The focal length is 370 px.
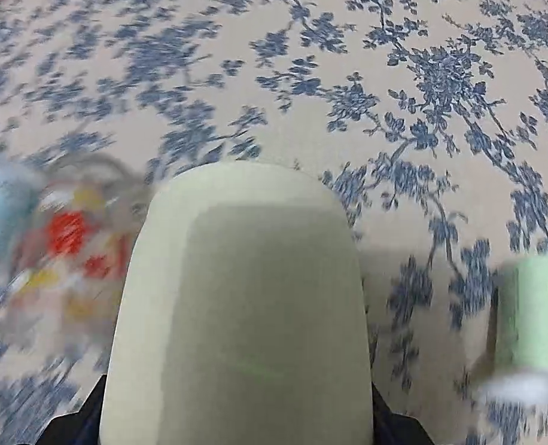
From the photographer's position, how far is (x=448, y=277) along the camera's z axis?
0.604 feet

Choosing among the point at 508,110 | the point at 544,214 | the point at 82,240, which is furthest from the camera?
the point at 508,110

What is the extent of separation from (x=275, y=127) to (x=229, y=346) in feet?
0.58

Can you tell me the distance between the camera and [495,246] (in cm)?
18.9

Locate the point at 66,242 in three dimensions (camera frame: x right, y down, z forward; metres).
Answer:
(-0.095, 0.006, 0.151)

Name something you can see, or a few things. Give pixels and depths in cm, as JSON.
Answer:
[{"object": "small green cup", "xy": [542, 317], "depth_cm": 12.5}]

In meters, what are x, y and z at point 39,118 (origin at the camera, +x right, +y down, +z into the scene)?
(-0.202, -0.102, 0.271)

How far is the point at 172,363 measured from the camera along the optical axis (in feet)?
0.25

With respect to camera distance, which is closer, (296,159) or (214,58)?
(296,159)

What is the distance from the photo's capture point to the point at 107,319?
7.41 inches

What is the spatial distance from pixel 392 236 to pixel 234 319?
136 millimetres

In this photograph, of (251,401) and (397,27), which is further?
(397,27)

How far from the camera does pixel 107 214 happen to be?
17.1 centimetres

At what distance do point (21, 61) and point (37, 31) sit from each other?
61 millimetres

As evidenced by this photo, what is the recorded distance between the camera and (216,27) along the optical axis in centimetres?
29.1

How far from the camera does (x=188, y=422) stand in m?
0.07

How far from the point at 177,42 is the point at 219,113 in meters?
0.10

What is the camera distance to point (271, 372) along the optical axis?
0.08m
